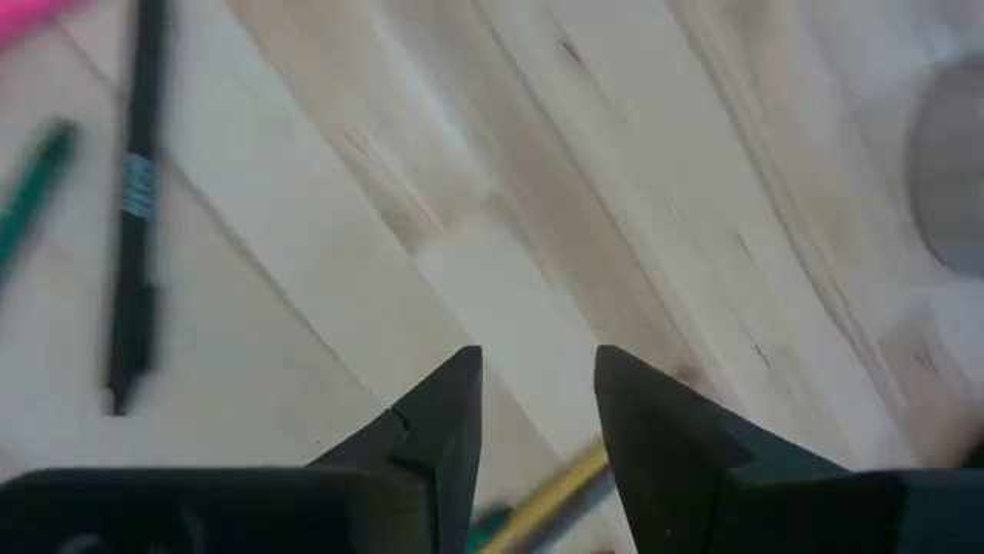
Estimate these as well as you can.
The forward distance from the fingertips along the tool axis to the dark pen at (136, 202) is 5.6 cm.
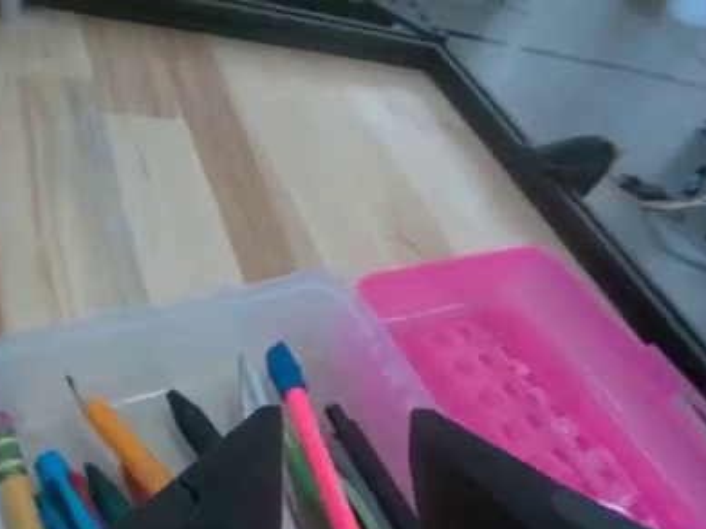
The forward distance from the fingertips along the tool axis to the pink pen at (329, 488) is 5.5 cm.
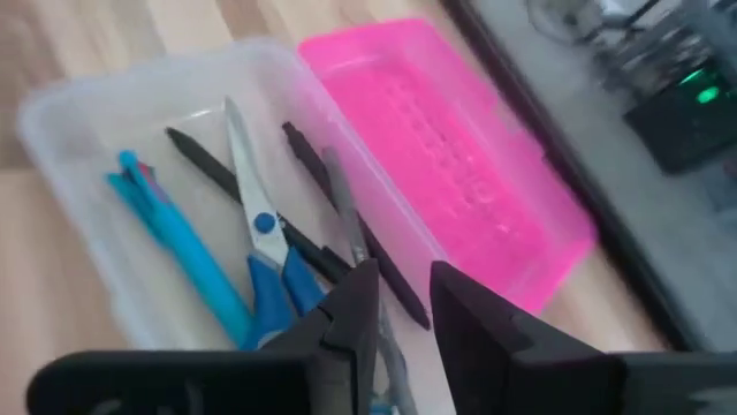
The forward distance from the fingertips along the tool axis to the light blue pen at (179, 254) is 5.7 cm.
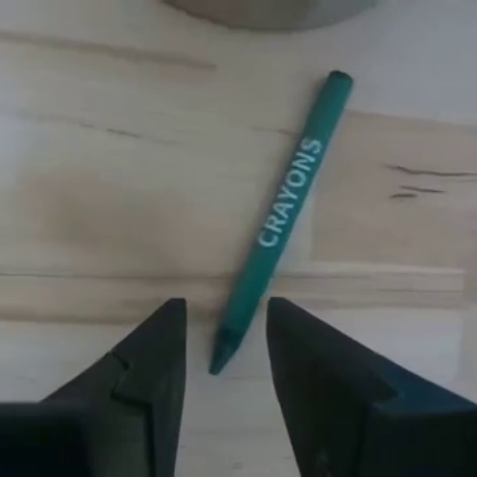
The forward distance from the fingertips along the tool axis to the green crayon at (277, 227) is 1.9 cm.
